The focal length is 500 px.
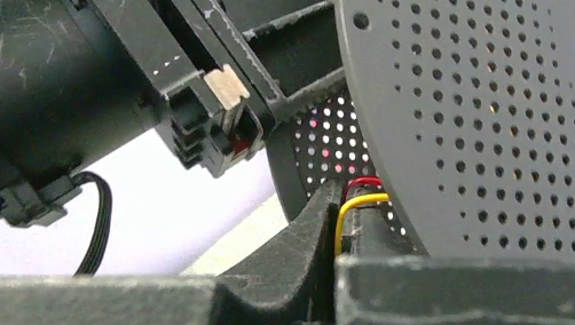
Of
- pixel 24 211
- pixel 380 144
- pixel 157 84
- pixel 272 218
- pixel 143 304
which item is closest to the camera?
pixel 143 304

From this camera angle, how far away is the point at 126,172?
2.099ft

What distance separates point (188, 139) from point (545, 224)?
8.7 cm

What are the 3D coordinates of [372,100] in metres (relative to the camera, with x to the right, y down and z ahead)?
(0.017, -0.012, 0.095)

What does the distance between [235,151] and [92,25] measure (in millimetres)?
46

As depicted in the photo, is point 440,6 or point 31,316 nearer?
point 31,316

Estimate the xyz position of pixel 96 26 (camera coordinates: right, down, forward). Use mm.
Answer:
(-46, -33, 127)

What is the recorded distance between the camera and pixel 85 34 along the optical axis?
127 mm

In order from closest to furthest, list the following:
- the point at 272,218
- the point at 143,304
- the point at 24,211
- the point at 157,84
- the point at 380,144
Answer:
the point at 143,304 → the point at 380,144 → the point at 157,84 → the point at 24,211 → the point at 272,218

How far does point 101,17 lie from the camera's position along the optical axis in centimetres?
12.0

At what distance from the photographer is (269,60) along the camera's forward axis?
14.3cm

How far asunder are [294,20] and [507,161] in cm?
7.4

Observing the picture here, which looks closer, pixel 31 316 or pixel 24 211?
pixel 31 316

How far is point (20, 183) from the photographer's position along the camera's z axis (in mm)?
132

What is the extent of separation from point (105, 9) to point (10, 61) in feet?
0.08

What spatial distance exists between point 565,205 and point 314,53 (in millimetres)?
82

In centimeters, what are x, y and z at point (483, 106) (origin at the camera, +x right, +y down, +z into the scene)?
(4.3, -1.2, 10.3)

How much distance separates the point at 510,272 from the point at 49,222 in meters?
0.14

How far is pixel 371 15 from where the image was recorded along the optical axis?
0.10 meters

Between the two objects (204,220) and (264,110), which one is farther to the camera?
(204,220)

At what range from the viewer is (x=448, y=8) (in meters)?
0.11

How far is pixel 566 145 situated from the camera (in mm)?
108

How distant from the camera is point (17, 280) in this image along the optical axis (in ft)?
0.13
